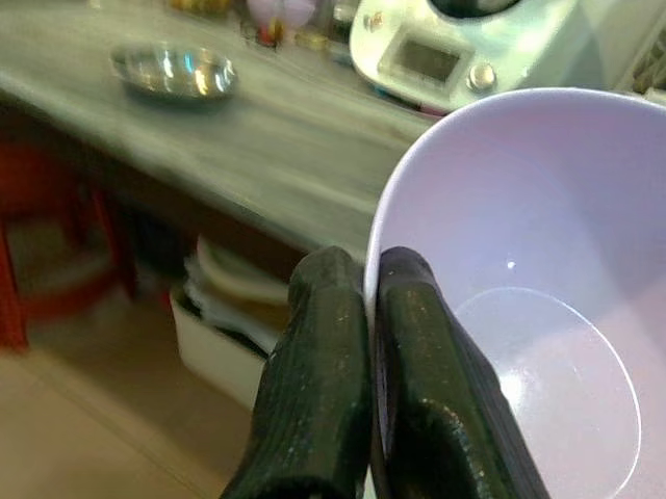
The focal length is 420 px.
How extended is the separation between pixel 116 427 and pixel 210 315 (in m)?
0.313

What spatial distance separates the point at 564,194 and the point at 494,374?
8.9cm

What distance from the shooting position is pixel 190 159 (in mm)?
385

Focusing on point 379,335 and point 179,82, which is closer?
point 379,335

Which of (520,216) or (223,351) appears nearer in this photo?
(520,216)

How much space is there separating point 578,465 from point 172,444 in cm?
93.3

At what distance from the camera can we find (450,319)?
68 millimetres

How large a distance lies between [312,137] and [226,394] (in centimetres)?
72.7

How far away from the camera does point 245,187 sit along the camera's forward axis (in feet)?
1.192

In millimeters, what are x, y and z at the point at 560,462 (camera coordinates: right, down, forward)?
(63, 60, 114)

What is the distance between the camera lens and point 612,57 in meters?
0.764

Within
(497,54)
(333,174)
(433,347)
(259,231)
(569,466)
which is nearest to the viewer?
(433,347)

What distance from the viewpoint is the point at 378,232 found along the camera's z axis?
91mm

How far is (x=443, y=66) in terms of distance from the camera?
626mm

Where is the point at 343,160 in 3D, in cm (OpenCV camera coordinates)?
(1.5, -8.8, 45.0)

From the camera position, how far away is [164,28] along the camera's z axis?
0.799m

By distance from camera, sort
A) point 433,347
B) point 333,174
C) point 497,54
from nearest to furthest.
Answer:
point 433,347
point 333,174
point 497,54

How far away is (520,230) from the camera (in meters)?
0.133

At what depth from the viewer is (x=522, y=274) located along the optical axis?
0.136m

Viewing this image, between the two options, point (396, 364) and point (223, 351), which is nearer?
point (396, 364)

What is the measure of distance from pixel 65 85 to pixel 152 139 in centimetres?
16.2

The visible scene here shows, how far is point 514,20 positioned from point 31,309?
1.083 meters

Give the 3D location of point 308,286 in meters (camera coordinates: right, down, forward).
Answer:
(-0.004, 0.008, 0.076)
